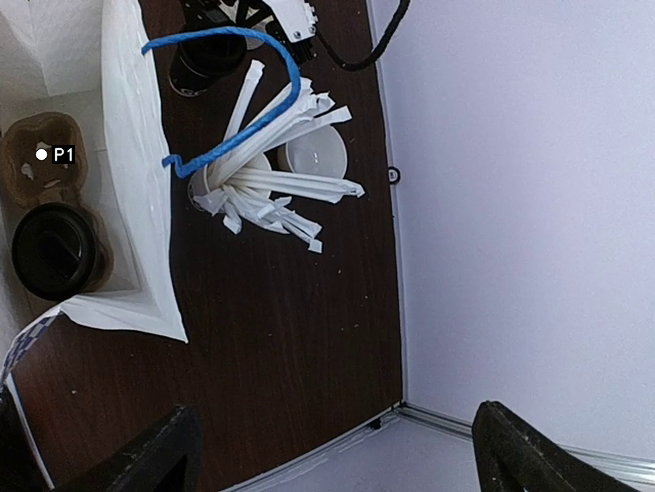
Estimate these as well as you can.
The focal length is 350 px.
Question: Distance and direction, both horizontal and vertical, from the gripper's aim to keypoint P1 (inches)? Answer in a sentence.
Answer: Shift 14.1 in left and 2.5 in up.

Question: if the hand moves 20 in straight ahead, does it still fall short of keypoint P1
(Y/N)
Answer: N.

